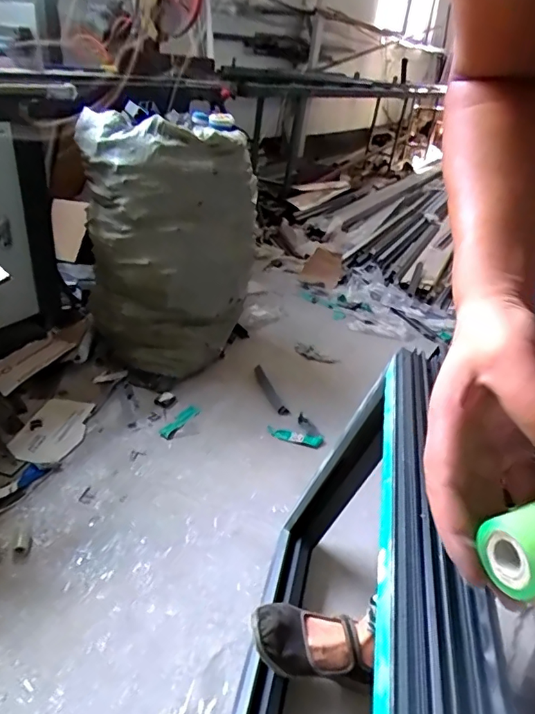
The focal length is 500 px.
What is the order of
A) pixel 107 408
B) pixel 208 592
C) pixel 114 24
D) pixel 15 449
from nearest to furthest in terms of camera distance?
pixel 208 592 → pixel 15 449 → pixel 107 408 → pixel 114 24

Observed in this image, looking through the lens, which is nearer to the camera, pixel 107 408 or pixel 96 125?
pixel 96 125

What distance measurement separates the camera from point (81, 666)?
743 millimetres

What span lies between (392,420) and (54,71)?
1577 millimetres

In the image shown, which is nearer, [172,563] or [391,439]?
[391,439]

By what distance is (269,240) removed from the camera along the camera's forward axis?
245.9cm

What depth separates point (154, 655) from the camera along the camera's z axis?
0.762 m

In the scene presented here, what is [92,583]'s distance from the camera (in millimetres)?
862

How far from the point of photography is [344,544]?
0.978 m

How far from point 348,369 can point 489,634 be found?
1.361m

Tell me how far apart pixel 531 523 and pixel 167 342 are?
126.1 centimetres

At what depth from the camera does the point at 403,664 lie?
33.4 centimetres

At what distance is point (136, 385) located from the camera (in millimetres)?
1378

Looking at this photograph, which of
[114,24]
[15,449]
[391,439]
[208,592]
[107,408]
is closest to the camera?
[391,439]

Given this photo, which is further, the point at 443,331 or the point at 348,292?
the point at 348,292

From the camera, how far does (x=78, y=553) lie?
35.92 inches

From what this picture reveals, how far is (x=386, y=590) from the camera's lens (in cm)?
39.0

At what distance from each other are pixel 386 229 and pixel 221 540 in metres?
2.177

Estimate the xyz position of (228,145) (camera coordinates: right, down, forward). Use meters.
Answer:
(-0.094, -0.509, 1.211)

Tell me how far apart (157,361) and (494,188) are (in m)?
1.136

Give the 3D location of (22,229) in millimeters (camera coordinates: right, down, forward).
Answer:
(-626, -324, 1282)

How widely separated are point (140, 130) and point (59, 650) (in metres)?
0.992

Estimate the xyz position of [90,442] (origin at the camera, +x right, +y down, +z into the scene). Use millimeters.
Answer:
(-409, 197, 1164)
